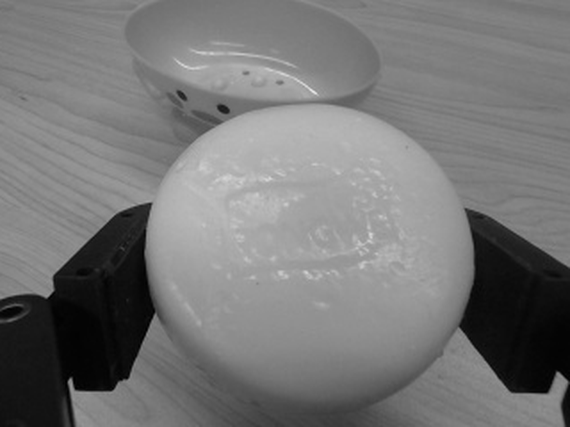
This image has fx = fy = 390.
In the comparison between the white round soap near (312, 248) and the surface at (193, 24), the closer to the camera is the white round soap near (312, 248).
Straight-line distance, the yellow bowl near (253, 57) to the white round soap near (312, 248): 17 centimeters.
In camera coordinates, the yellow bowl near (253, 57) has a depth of 21 centimeters.
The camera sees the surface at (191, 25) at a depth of 21 centimeters.
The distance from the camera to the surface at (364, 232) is 7 centimeters.
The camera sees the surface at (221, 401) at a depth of 14 centimeters.
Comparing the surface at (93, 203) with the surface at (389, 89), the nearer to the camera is the surface at (93, 203).
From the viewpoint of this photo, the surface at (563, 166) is 20 centimeters away.
